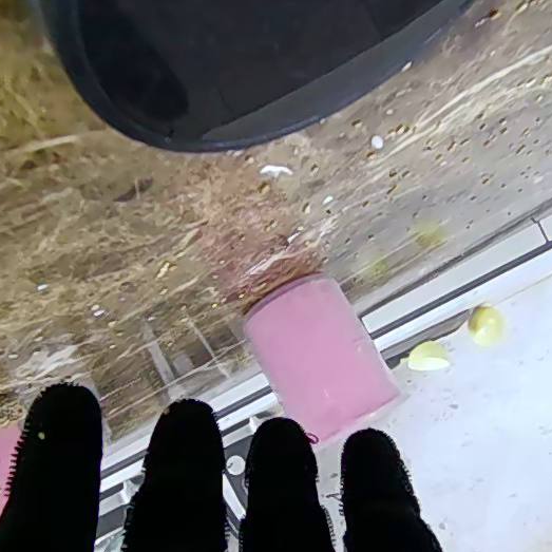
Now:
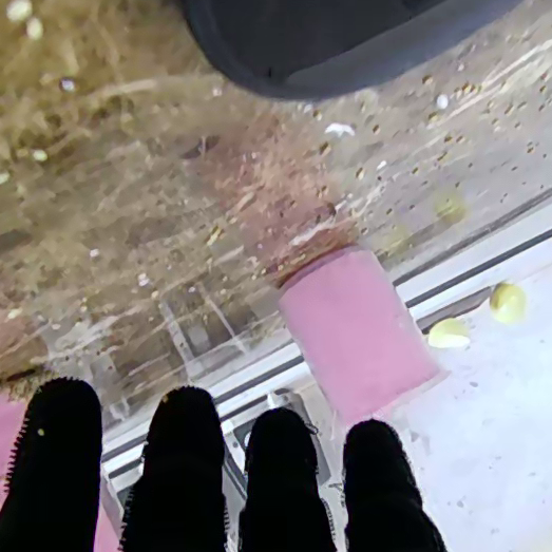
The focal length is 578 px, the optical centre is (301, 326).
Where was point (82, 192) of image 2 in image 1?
[21, 233]
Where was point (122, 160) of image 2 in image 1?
[57, 204]
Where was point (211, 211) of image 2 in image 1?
[157, 246]
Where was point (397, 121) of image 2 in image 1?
[334, 161]
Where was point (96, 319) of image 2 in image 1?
[54, 348]
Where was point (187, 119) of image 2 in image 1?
[116, 167]
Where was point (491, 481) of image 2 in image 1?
[472, 503]
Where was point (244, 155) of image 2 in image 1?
[181, 196]
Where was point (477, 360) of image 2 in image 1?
[457, 382]
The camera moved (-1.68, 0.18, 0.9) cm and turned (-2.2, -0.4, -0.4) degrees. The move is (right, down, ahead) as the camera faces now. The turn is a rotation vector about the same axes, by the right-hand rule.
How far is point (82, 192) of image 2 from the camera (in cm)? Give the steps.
In image 1: (21, 233)
Lens distortion: small
Corrected for the turn = (21, 233) rotated by (2.2, 0.4, 0.4) degrees = (25, 208)
Disparity in x = 25 - 82 = -57 px
Pixels from centre = 25 - 301 = -276 px
Depth = (focal length * move right - pixels from centre * move ahead) / disparity = (578 * (-1.68) - (-276) * 0.9) / (-57) = (-971.04 - (-248.4)) / (-57) = -722.64 / (-57) = 12.7 cm
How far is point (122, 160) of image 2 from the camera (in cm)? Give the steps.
In image 1: (57, 204)
Lens distortion: small
Corrected for the turn = (57, 204) rotated by (2.2, 0.4, 0.4) degrees = (61, 179)
Disparity in x = 61 - 122 = -61 px
Pixels from centre = 61 - 301 = -240 px
Depth = (focal length * move right - pixels from centre * move ahead) / disparity = (578 * (-1.68) - (-240) * 0.9) / (-61) = (-971.04 - (-216)) / (-61) = -755.04 / (-61) = 12.4 cm
